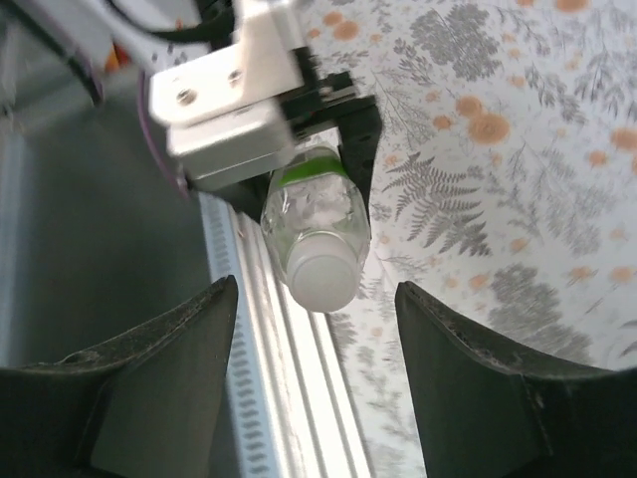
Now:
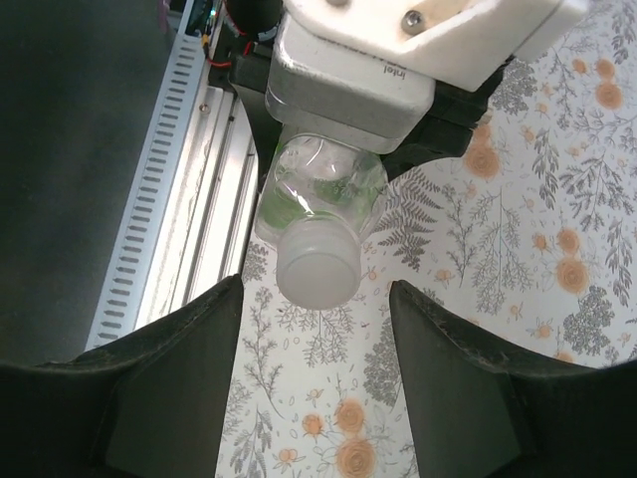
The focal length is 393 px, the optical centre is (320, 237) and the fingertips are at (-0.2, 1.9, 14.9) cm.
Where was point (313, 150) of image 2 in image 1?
[280, 200]
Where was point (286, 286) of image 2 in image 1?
[300, 299]
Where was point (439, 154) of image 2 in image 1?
[371, 138]
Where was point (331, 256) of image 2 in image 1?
[319, 257]
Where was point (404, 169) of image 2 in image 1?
[373, 168]
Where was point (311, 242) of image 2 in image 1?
[300, 255]
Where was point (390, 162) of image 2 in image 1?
[354, 169]
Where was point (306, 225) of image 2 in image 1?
[297, 248]
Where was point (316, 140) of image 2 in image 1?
[278, 192]
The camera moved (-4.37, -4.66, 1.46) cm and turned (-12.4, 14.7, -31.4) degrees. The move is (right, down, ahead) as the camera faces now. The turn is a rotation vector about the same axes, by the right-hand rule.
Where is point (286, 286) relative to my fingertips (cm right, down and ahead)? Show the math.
Match in image 1: (300, 299)
Lens distortion: small
With the camera's turn undone = (300, 299) rotated by (12.4, -14.7, 31.4) degrees = (193, 170)
Disparity in y = 170 - 286 = -116 px
Pixels from centre = 170 - 237 = -67 px
Depth = (focal length · move down - pixels from centre · move ahead) / disparity = (393 · (-4.66) - (-67) · 1.46) / (-116) = (-1831.38 - (-97.82)) / (-116) = -1733.56 / (-116) = 14.9 cm
Right of the camera = (x - centre x) · depth / focal length = (286 - 320) · 14.9 / 393 = -1.3 cm
Down from the camera = (y - centre y) · depth / focal length = (286 - 237) · 14.9 / 393 = 1.9 cm
Offset = (right, down, depth) - fingertips = (-1.3, 1.9, 14.9) - (-0.2, 1.9, 14.9) = (-1.1, 0.0, 0.0) cm
Is that point where the fingertips would close? yes
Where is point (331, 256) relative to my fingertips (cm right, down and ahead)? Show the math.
Match in image 1: (319, 257)
Lens distortion: small
With the camera's turn undone = (319, 257) rotated by (12.4, -14.7, 31.4) degrees = (233, 143)
Disparity in y = 143 - 256 = -113 px
Pixels from centre = 143 - 237 = -94 px
Depth = (focal length · move down - pixels from centre · move ahead) / disparity = (393 · (-4.66) - (-94) · 1.46) / (-113) = (-1831.38 - (-137.24)) / (-113) = -1694.14 / (-113) = 15.0 cm
Right of the camera = (x - centre x) · depth / focal length = (331 - 320) · 15.0 / 393 = 0.4 cm
Down from the camera = (y - centre y) · depth / focal length = (256 - 237) · 15.0 / 393 = 0.7 cm
Offset = (right, down, depth) - fingertips = (0.4, 0.7, 15.0) - (-0.2, 1.9, 14.9) = (0.6, -1.2, 0.1) cm
Is that point where the fingertips would close? maybe
